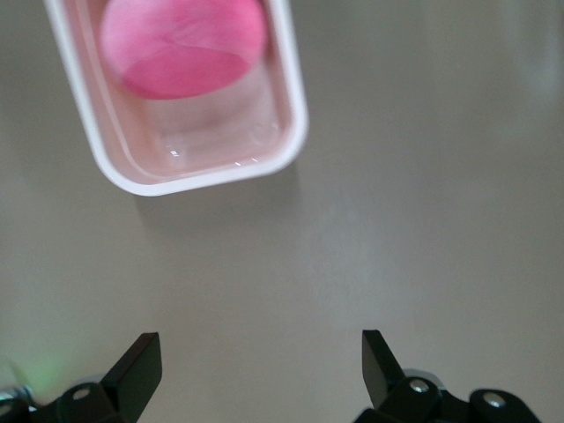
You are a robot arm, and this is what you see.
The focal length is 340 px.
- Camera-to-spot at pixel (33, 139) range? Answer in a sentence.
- The spot at pixel (33, 139) is at a depth of 0.503 meters.
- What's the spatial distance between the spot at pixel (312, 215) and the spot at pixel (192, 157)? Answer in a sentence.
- The distance separating the spot at pixel (312, 215) and the spot at pixel (192, 157) is roughly 0.199 meters.
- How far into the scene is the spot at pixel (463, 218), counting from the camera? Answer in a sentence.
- The spot at pixel (463, 218) is at a depth of 0.528 meters.
